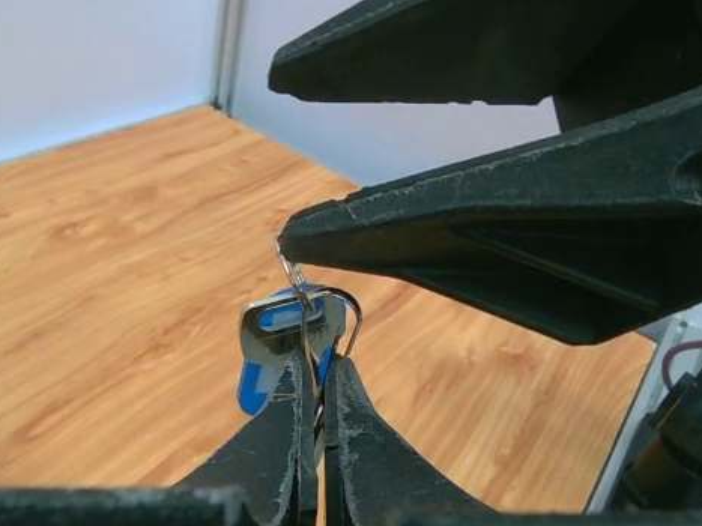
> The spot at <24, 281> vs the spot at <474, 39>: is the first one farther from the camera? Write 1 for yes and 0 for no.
1
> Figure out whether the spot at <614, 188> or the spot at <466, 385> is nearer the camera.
The spot at <614, 188>, it seems.
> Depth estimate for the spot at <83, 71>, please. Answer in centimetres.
Around 80.9 centimetres.
